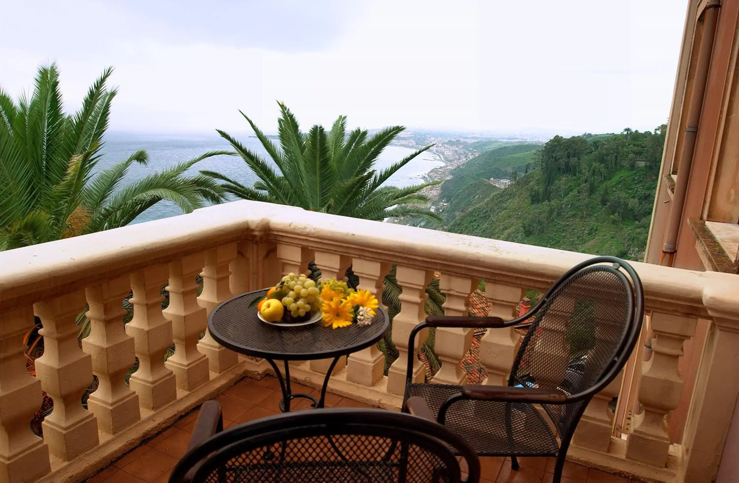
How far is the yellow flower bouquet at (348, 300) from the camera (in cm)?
180.6
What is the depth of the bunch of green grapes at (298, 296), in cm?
175.4
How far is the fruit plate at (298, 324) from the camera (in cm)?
177.1
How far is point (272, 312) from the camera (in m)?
1.743
